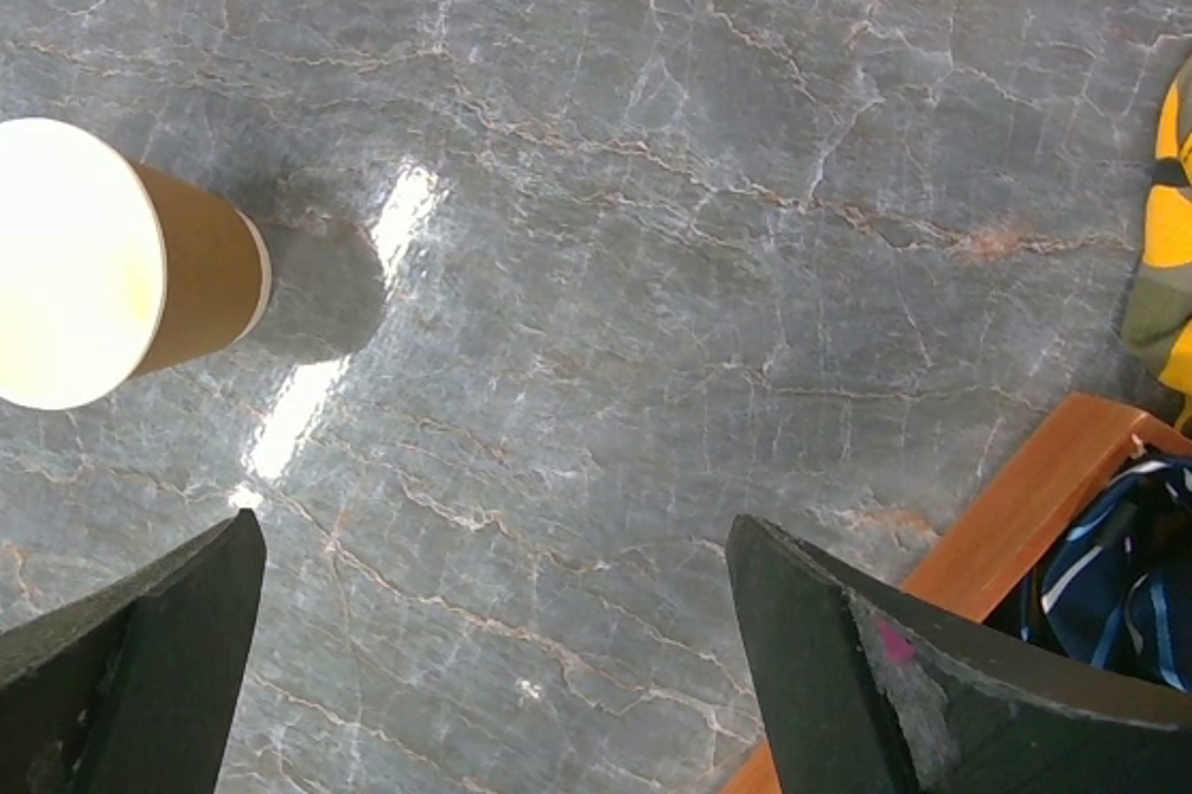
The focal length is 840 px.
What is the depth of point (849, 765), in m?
0.10
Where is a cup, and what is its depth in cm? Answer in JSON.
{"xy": [84, 272], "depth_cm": 25.3}
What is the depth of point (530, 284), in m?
0.32
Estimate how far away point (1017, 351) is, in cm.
28.2
